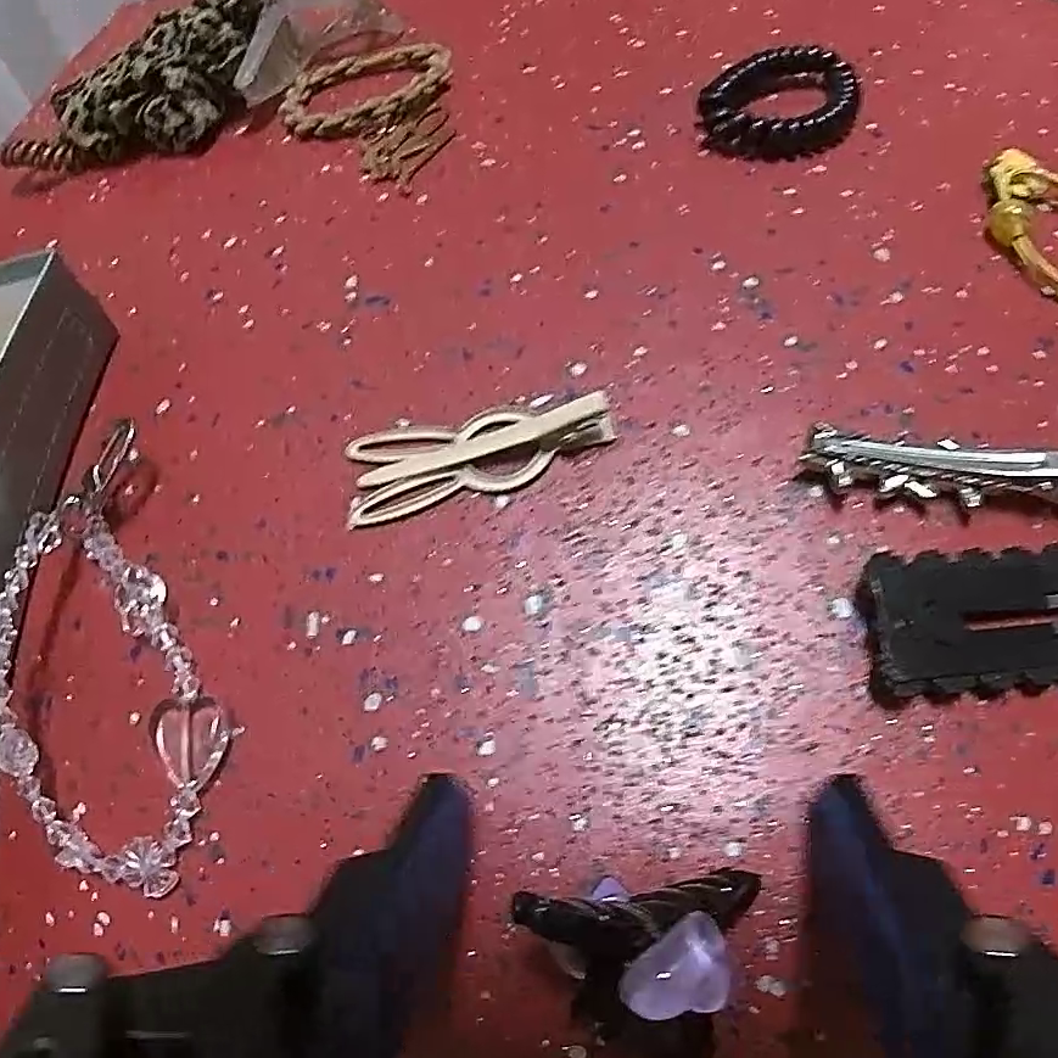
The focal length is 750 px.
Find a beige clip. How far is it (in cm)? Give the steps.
Position in the image: (474, 464)
Opposite edges: (356, 484), (612, 421)
Size in pixels = sqrt((612 - 356)^2 + (484 - 421)^2) = 264 px
Physical size ≈ 5.4 cm
Distance = focal length * physical size / size in pixels = 750 * 5.4 / 264 = 15.3 cm
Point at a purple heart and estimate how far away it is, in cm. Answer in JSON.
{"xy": [644, 939], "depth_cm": 9.7}
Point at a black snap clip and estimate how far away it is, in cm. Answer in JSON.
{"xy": [1040, 616], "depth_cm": 13.5}
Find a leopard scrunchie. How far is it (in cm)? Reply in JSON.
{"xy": [169, 68], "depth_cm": 17.1}
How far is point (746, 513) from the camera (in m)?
0.145
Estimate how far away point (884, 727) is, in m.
0.131
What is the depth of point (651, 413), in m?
0.153
